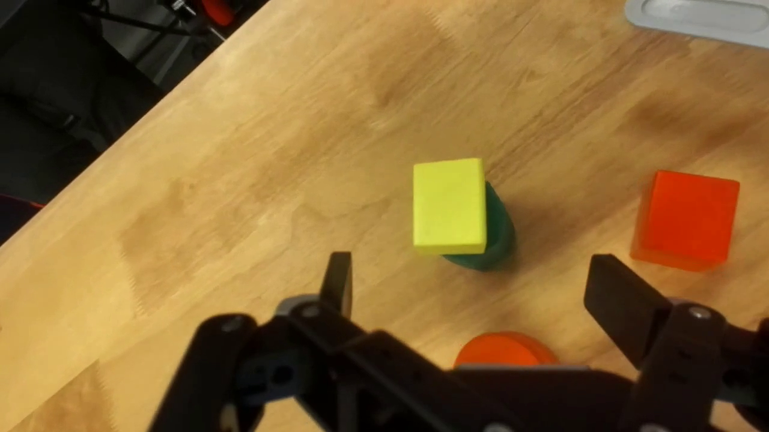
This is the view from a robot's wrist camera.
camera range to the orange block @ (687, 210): 168 millimeters
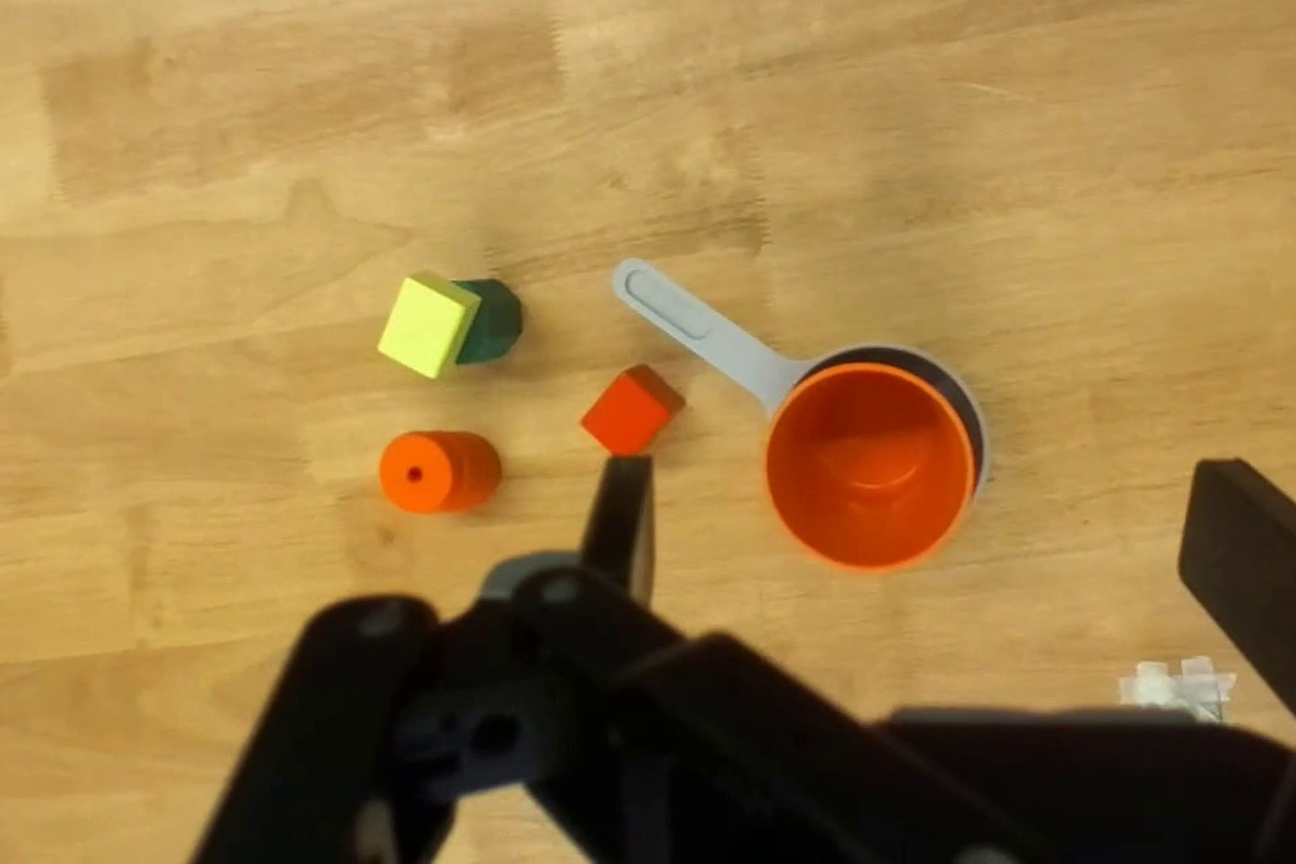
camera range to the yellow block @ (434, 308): 409 millimeters
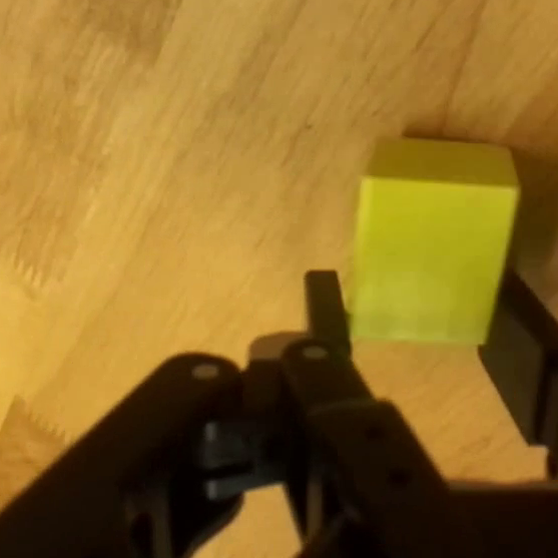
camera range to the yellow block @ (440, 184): 133 millimeters
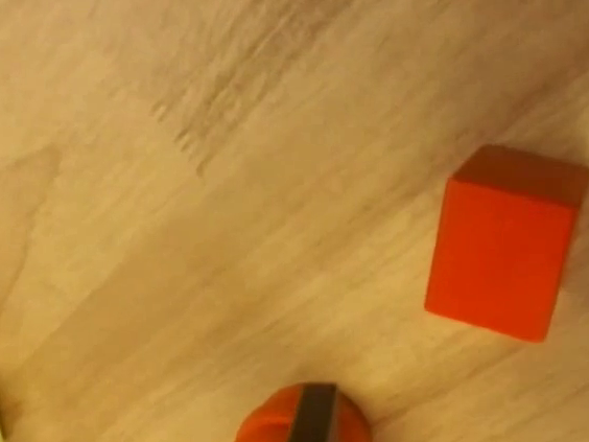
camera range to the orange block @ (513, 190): 158 millimeters
